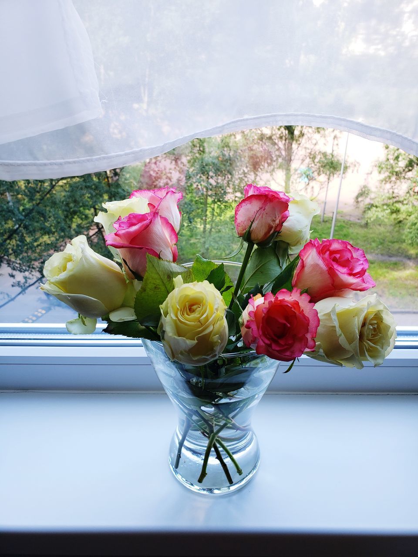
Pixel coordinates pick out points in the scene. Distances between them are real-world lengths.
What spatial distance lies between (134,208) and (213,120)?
15 centimetres

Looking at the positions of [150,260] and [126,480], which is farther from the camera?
[126,480]

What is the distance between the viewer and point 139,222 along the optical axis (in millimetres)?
426

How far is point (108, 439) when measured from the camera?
746mm

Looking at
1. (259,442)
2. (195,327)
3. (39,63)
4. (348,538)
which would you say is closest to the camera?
(195,327)

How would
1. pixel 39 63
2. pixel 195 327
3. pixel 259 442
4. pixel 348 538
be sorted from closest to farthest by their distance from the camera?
pixel 195 327 → pixel 39 63 → pixel 348 538 → pixel 259 442

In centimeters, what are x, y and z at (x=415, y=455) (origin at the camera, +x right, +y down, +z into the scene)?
(34, 29, 72)

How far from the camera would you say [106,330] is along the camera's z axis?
0.45 meters

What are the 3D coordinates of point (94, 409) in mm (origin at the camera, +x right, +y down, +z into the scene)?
(-211, 241, 811)

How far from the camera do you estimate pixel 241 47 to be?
0.48 meters

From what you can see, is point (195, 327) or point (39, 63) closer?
point (195, 327)

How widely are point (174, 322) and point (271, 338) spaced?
0.28ft

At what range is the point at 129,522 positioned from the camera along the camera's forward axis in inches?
23.8

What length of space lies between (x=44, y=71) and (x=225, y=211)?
0.39 metres

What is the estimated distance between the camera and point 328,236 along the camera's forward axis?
792mm

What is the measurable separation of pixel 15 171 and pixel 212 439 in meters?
0.42

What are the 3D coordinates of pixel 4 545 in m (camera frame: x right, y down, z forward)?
(-0.28, 0.37, 0.61)

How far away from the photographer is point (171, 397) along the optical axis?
598 millimetres

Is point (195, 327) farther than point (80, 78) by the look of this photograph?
No

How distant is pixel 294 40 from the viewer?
1.57ft

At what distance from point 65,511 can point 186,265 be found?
0.39 m

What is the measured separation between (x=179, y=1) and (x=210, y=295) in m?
0.32

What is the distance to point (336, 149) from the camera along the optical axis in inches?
28.3
